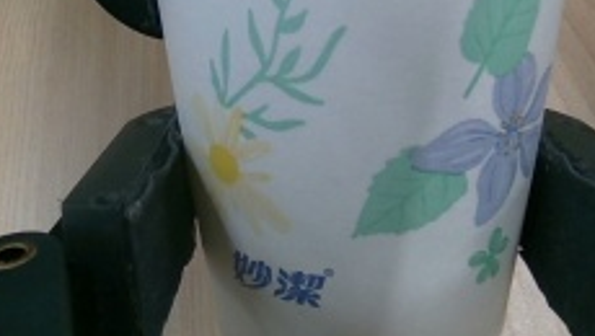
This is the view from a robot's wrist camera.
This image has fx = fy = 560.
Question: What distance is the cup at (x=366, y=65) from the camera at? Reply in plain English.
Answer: In camera coordinates, the cup at (x=366, y=65) has a depth of 59 mm.

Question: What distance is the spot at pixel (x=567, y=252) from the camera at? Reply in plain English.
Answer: In camera coordinates, the spot at pixel (x=567, y=252) has a depth of 79 mm.

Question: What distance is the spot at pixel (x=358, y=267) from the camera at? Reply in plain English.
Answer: In camera coordinates, the spot at pixel (x=358, y=267) has a depth of 72 mm.

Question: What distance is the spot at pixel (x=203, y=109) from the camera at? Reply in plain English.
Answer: In camera coordinates, the spot at pixel (x=203, y=109) has a depth of 71 mm.

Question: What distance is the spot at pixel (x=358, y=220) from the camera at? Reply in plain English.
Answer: In camera coordinates, the spot at pixel (x=358, y=220) has a depth of 69 mm.

